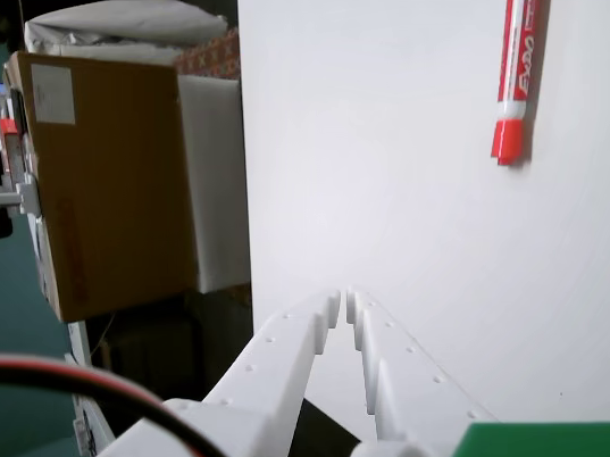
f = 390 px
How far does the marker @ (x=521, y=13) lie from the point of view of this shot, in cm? 23.0 cm
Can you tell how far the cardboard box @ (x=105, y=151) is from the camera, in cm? 67.7 cm
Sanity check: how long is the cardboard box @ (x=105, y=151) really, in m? 0.432 m
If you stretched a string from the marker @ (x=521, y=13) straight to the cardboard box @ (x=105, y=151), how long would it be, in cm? 66.4 cm
